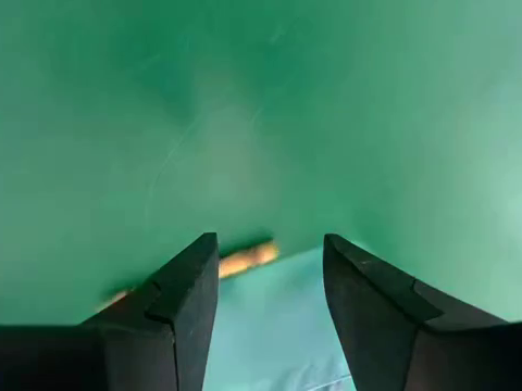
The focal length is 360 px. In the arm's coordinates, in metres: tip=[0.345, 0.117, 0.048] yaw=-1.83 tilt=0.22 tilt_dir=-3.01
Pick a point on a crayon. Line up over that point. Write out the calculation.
Crayon: at (249, 259)
Going straight down, the gripper lands at: (259, 173)
Offset right in the picture ~ -0.004 m
Offset up in the picture ~ -0.047 m
Picture right, in the arm's axes = (cos(yaw), sin(yaw)) = (cos(-1.83), sin(-1.83)) = (-0.256, -0.967)
Picture up, in the arm's axes = (-sin(yaw), cos(yaw)) = (0.967, -0.256)
Move = offset right * picture right + offset up * picture up = -0.004 * (-0.256, -0.967) + (-0.047) * (0.967, -0.256) = (-0.044, 0.016) m
Goal = tip + move = (0.345, 0.117) + (-0.044, 0.016) = (0.301, 0.133) m
Length of the move = sqrt((-0.044)**2 + 0.016**2) = 0.047 m
Already lined up (within 0.02 m)? 0.047 >= 0.02, so no
